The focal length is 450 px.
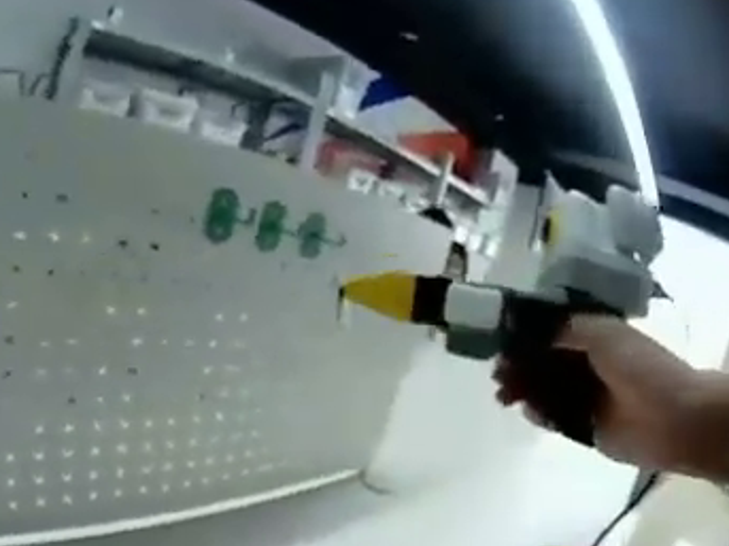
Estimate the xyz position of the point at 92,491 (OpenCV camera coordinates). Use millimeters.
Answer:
(-235, 189, 310)

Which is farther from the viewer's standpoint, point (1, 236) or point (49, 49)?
point (49, 49)

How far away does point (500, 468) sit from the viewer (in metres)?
0.786

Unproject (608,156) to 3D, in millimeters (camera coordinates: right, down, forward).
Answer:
(2676, -1340, 4284)

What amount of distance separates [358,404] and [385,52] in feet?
11.284

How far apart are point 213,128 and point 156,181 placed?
2139 millimetres

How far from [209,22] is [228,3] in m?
0.215

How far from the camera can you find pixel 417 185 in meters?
4.098

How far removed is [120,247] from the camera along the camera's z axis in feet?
0.946

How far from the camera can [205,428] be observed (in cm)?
38.8

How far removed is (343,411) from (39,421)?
358mm

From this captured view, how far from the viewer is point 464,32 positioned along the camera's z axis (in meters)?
2.968

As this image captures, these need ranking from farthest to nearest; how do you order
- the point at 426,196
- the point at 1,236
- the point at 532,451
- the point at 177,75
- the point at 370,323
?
the point at 426,196 > the point at 177,75 > the point at 532,451 > the point at 370,323 > the point at 1,236

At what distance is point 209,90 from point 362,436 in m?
2.735

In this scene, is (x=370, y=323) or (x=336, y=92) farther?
(x=336, y=92)

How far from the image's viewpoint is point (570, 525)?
0.630m

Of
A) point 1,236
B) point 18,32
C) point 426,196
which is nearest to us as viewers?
point 1,236

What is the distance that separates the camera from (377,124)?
151.22 inches

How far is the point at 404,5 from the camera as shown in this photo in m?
2.760

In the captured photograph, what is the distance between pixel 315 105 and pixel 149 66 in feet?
3.333

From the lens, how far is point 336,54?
3337 millimetres

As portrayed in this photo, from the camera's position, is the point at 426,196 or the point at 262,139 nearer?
the point at 262,139

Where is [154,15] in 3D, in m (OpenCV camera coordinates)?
(-1.179, -1.676, 2.281)
